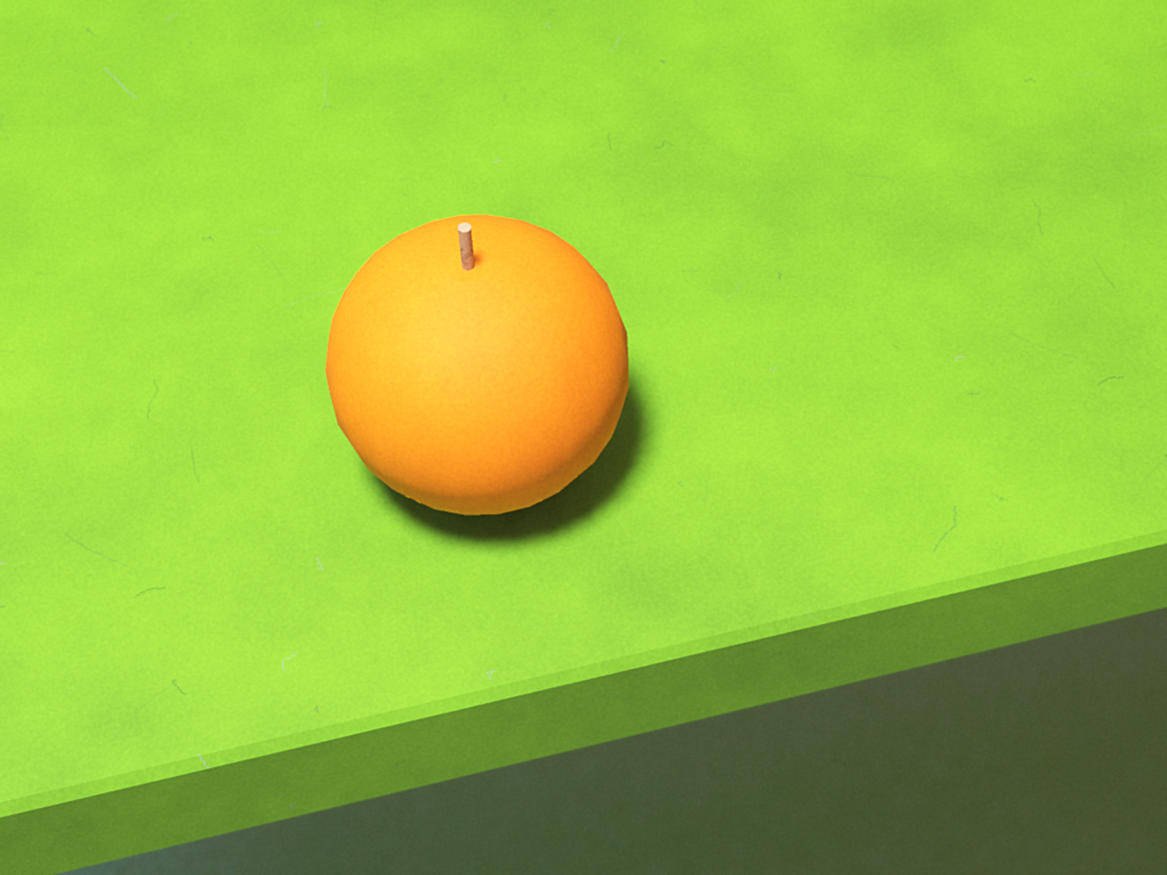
hey which is further back, point [761, 103] or point [444, 230] point [761, 103]
Is the separation between point [461, 509] and the camera under 22 centimetres? (Y/N) N
Point [444, 230] is how far from point [753, 82]? 14.1 centimetres
How far off is point [247, 720] from whoever took this picture? 34.3 centimetres
Next: depth of point [753, 82] minus depth of point [461, 351]. 12.7 centimetres
What depth does the camera see point [183, 33] at? 47.7 centimetres
Based on this photo, what's the distance between point [761, 103] and point [461, 351]? 15.5 centimetres
